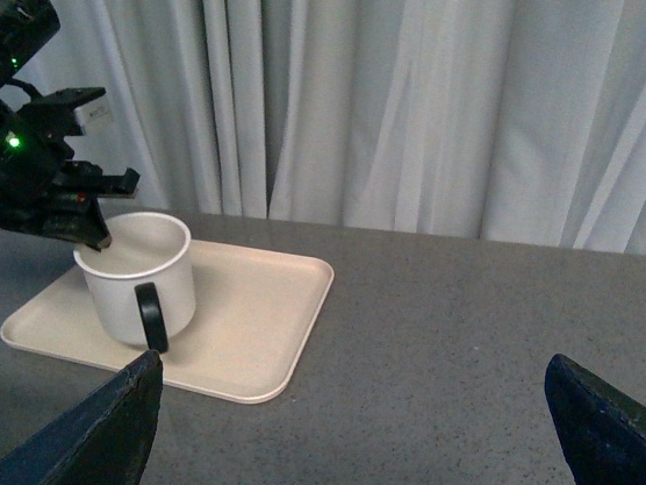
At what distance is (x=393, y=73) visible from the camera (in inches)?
20.20

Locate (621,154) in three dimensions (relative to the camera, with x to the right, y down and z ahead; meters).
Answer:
(0.326, -0.096, 0.510)

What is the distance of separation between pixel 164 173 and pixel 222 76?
19.6cm

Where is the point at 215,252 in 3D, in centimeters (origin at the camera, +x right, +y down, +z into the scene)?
(-14.0, 1.4, 60.1)

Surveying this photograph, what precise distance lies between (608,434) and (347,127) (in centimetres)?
54.1

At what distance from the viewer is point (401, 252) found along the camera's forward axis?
0.606m

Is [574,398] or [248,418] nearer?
[574,398]

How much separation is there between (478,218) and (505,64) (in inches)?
7.82

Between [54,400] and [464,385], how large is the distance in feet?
1.178

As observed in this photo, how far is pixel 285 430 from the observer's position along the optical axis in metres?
0.363

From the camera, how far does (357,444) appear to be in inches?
13.84

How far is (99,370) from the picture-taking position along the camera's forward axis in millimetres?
420

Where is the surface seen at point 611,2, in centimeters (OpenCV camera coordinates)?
(26.6, -22.0, 43.6)

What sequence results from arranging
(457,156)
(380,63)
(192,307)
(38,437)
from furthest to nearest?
(457,156)
(380,63)
(192,307)
(38,437)

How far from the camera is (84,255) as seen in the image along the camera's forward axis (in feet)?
1.293

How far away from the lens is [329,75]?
56.3cm

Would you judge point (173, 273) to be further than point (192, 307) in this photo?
No

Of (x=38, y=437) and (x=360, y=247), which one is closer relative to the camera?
(x=38, y=437)

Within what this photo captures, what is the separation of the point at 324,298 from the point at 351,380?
0.125m

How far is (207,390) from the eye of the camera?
15.41 inches

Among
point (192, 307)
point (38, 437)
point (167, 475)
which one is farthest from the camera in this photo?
point (192, 307)

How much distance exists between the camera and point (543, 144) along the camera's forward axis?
527 millimetres

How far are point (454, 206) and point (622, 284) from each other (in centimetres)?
21.7
